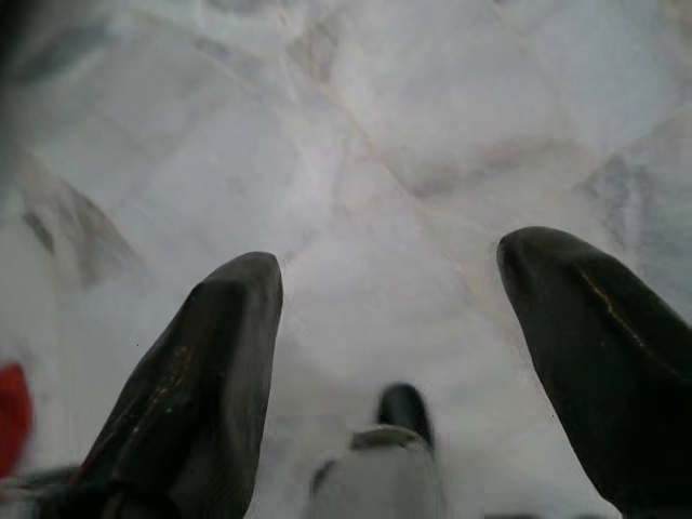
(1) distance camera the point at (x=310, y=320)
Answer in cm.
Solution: about 66.6 centimetres
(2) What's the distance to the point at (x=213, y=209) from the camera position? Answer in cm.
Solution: about 72.2 centimetres
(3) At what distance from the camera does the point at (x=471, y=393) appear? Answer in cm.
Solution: about 62.6 centimetres
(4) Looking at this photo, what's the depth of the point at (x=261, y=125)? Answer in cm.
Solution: about 73.3 centimetres
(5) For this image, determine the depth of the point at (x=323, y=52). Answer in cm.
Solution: about 73.7 centimetres
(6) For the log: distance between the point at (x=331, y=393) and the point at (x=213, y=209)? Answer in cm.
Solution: about 35.0 centimetres
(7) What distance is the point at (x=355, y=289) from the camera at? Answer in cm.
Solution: about 66.5 centimetres
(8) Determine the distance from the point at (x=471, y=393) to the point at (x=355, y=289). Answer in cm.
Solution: about 22.5 centimetres
